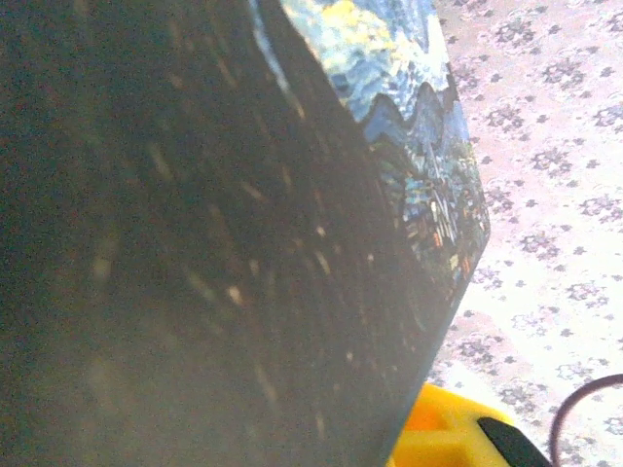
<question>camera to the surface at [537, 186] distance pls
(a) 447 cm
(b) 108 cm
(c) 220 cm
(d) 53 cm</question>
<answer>d</answer>
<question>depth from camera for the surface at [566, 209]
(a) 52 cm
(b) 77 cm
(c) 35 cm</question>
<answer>a</answer>
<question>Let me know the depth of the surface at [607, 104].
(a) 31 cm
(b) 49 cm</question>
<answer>b</answer>
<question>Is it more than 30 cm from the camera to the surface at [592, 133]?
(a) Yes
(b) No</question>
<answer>a</answer>
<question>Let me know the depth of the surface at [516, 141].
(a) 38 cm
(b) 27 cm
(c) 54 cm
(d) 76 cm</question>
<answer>c</answer>
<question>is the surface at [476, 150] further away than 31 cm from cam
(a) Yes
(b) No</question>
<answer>a</answer>
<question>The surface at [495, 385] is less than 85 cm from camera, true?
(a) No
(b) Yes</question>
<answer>b</answer>
